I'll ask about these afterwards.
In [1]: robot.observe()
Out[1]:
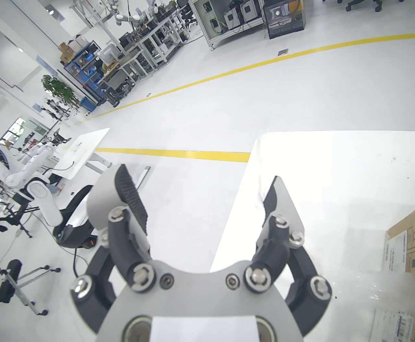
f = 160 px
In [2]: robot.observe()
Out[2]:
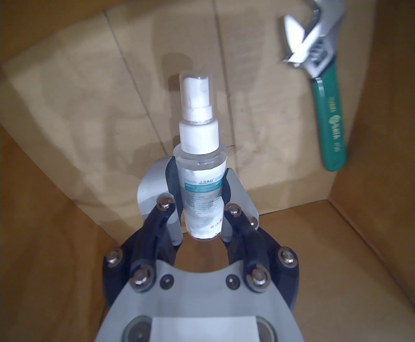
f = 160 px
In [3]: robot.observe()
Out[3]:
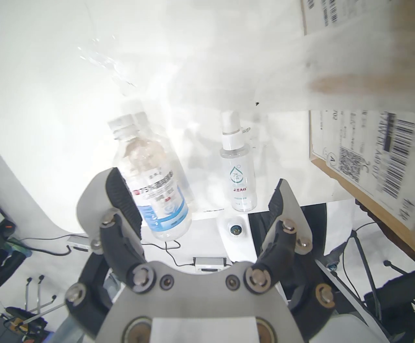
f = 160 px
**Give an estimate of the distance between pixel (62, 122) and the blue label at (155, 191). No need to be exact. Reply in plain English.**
Best guess: 0.2 m.

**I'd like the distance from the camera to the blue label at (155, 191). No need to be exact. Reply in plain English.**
Depth: 0.2 m.

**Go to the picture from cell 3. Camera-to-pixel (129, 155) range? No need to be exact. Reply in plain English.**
Looks like 0.2 m.

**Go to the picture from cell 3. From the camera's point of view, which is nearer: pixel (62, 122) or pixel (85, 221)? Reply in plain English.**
Pixel (85, 221) is nearer.

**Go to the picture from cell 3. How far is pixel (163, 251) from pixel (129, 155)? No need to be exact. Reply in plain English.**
Somewhere around 1.3 m.

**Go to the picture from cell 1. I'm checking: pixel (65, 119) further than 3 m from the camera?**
yep

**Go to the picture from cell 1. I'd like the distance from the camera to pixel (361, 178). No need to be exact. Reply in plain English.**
Maybe 0.3 m.

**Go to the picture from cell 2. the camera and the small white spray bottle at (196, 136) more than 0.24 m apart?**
nope

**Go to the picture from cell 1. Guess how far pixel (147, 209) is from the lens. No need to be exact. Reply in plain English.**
I'd say 1.5 m.

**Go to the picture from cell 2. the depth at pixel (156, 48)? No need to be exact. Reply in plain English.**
0.1 m, roughly.

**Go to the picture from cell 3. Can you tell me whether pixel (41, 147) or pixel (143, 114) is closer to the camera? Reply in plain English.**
Pixel (143, 114) is in front.

